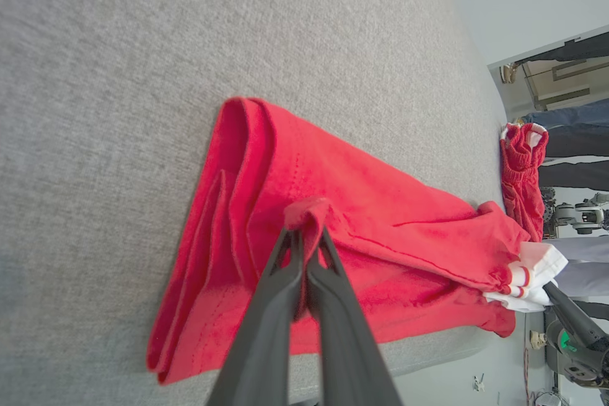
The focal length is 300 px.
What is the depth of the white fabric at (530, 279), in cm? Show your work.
Physical size ~ 7.3 cm
Edge pixels: (509, 309), (554, 248)
Size in pixels = sqrt((554 - 509)**2 + (309 - 248)**2) = 76 px
Distance from the camera = focal length * physical size / size in pixels = 300 * 7.3 / 76 = 28.8 cm
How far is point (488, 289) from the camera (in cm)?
27.1
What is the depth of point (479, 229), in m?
0.264
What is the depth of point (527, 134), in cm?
43.4
